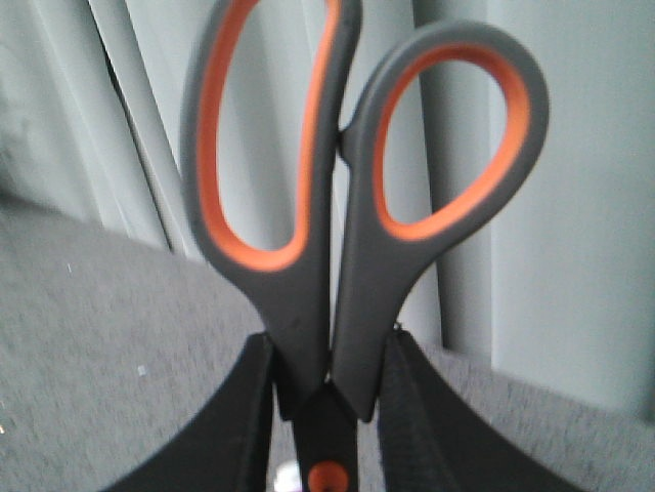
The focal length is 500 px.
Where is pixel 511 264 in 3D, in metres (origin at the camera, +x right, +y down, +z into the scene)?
(0.112, 0.018, 0.314)

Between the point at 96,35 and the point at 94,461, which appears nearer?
the point at 94,461

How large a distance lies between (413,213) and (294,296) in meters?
0.26

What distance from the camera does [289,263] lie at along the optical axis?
0.11 metres

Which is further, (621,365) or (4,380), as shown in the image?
(4,380)

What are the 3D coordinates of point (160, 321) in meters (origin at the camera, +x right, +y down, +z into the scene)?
(-0.157, 0.079, 0.462)

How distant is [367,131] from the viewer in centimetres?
10.5

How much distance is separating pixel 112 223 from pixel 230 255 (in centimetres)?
60.5

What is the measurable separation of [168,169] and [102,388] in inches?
8.43

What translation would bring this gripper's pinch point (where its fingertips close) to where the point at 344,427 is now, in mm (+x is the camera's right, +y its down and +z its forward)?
(2, 13, 1)

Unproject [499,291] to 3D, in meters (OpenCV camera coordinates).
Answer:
(0.110, 0.037, 0.329)

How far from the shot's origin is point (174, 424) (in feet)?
1.14

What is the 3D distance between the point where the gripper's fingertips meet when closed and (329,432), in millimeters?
14

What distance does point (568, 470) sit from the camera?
28.2cm

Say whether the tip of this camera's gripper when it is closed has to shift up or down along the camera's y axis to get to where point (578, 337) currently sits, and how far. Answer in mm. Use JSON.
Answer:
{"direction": "down", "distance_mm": 32}

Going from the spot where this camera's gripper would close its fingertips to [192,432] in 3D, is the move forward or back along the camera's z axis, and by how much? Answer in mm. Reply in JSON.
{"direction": "back", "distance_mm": 42}

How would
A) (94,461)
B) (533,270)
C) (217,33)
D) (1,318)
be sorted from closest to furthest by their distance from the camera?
(217,33) < (533,270) < (94,461) < (1,318)

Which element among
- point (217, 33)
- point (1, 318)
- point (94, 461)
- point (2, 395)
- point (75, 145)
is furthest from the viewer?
point (75, 145)

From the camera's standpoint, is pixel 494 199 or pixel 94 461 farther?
pixel 94 461

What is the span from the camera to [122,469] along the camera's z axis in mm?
321

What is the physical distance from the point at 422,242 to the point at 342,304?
0.02 metres

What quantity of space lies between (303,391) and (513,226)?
224 mm

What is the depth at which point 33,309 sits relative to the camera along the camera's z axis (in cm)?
50.8

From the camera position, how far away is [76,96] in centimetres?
52.8

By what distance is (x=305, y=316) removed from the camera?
10.9cm

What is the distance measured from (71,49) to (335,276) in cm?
48.1

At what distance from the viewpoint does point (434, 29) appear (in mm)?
110
